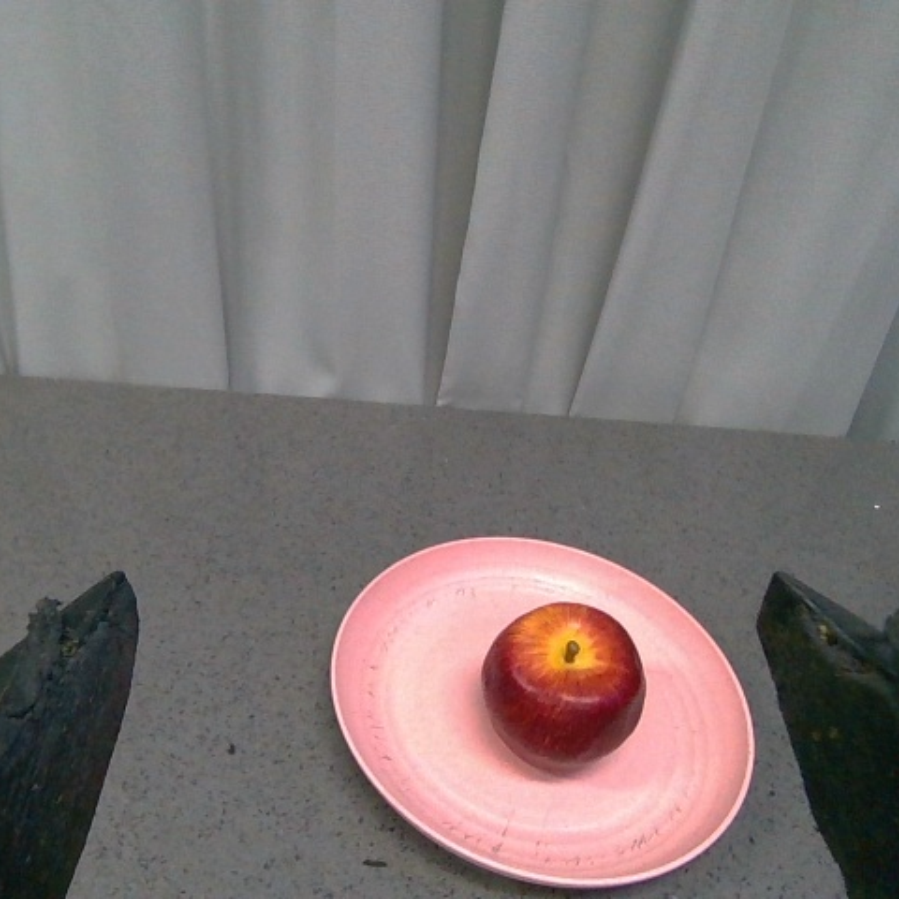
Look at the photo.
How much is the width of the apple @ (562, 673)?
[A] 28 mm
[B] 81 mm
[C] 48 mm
[B] 81 mm
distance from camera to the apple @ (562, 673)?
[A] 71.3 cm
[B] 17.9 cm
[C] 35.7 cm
[C] 35.7 cm
